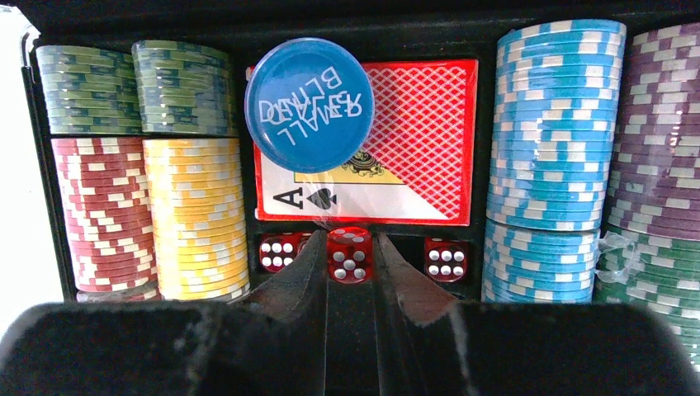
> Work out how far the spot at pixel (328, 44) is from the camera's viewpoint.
12.7 cm.
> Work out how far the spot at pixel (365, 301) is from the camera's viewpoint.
16.9 cm.
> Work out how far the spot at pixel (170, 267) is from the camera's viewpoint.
14.8 cm.
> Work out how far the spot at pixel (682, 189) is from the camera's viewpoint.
11.3 cm.
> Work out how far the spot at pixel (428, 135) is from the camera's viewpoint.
14.0 cm.
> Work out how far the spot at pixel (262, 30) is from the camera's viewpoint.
13.0 cm.
